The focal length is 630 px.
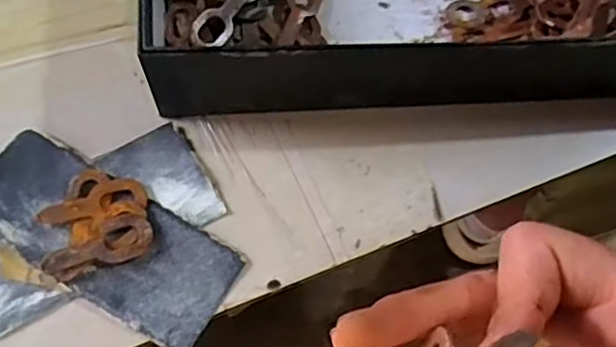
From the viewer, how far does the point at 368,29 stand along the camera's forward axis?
365mm

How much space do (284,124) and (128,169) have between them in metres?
0.086

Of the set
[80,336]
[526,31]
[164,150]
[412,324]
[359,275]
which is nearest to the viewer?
[412,324]

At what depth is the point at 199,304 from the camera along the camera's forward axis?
304mm

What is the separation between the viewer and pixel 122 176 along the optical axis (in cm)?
32.1

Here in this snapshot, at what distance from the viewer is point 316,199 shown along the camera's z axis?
1.078 ft

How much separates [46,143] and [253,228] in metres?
0.117

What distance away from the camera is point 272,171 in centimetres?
33.3

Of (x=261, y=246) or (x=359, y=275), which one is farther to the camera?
(x=359, y=275)

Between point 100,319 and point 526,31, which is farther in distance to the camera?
point 526,31

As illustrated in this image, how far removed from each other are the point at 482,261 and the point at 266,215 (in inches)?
19.69

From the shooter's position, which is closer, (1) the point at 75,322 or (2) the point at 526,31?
(1) the point at 75,322

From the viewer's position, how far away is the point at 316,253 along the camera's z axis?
319 millimetres

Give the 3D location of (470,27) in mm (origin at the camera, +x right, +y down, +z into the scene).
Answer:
(94, -84, 363)

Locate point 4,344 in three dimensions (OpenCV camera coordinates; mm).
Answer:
(-143, 80, 295)

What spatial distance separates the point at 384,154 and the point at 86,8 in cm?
18.9

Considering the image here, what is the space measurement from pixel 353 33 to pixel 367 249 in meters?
0.127

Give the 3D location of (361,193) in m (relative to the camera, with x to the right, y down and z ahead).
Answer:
(0.028, 0.011, 0.332)

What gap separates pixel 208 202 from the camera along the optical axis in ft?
1.056

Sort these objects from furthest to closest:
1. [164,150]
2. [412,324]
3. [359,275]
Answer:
[359,275], [164,150], [412,324]

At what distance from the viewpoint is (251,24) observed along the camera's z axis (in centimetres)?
35.0

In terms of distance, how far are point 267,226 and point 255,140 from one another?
49 millimetres

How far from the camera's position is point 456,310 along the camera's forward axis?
0.652ft
